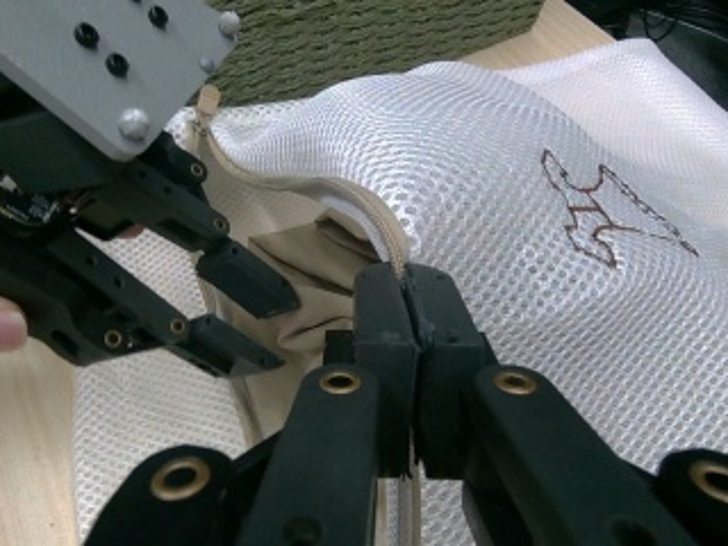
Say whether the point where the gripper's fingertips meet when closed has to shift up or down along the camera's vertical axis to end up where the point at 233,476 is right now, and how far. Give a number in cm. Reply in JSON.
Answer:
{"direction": "down", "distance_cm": 1.8}

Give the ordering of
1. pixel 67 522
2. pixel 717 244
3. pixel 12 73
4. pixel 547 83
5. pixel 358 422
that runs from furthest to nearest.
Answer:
pixel 547 83 → pixel 717 244 → pixel 67 522 → pixel 12 73 → pixel 358 422

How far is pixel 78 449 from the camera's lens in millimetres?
218

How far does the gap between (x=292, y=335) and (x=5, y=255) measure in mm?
111

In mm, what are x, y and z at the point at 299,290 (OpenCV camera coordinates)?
(-28, 7, 210)

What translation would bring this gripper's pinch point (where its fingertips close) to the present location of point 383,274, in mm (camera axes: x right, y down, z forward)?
(-3, -6, 5)

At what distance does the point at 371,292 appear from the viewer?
4.03 inches

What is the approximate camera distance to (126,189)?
166 mm

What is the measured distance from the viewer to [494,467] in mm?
68

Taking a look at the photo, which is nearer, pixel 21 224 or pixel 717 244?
pixel 21 224

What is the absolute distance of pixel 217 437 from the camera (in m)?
0.22

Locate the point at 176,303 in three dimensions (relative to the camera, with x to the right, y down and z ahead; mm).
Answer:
(-98, 16, 258)

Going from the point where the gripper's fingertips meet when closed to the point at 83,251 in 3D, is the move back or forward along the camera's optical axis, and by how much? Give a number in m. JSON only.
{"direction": "forward", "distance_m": 0.027}

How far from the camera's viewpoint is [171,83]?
0.11 meters

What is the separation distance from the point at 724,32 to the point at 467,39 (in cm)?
160.9

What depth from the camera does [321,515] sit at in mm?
50

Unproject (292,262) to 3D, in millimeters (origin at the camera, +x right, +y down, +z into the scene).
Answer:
(-36, -5, 248)

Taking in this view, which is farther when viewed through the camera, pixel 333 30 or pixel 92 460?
pixel 333 30

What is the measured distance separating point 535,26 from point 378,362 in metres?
0.42

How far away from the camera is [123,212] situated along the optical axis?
17.4 cm

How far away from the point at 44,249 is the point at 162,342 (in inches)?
1.81

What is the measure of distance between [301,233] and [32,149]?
0.15 metres

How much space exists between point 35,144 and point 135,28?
0.109 ft

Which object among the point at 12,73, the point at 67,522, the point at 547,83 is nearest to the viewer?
the point at 12,73

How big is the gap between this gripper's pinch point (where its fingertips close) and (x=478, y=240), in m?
0.07

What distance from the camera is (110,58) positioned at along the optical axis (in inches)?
3.82
